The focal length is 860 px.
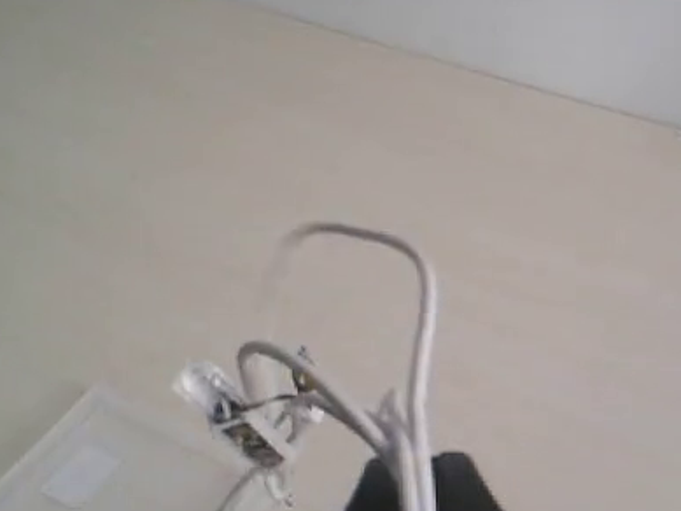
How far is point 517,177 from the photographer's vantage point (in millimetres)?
587

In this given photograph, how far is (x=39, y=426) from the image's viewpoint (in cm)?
46.2

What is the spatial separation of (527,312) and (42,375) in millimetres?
273

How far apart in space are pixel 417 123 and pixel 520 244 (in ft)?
0.47

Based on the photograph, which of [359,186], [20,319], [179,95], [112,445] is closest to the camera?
[112,445]

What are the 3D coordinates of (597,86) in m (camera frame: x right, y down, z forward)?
(0.187, -0.123, 0.621)

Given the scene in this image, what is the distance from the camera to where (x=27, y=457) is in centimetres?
44.7

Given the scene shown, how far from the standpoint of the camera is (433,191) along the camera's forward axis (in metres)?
0.58

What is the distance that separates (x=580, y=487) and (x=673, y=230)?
0.21m

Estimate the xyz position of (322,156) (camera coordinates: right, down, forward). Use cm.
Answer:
(-1.2, -7.0, 61.4)

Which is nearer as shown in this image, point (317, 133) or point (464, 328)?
point (464, 328)

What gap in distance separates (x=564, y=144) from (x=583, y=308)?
16.0 centimetres

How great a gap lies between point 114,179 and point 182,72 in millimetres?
135

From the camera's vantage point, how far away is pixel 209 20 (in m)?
0.76

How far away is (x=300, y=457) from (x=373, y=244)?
6.35 inches

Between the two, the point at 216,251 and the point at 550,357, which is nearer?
the point at 550,357

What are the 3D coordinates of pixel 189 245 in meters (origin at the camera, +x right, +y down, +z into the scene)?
(-0.095, -0.006, 0.555)

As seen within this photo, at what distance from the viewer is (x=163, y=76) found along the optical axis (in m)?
0.70

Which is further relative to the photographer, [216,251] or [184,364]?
[216,251]

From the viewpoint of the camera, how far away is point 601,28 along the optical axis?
0.59 m

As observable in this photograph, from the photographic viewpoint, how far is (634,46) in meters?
0.58

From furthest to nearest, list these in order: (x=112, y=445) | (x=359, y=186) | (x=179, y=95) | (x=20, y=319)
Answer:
1. (x=179, y=95)
2. (x=359, y=186)
3. (x=20, y=319)
4. (x=112, y=445)

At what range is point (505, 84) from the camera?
667mm
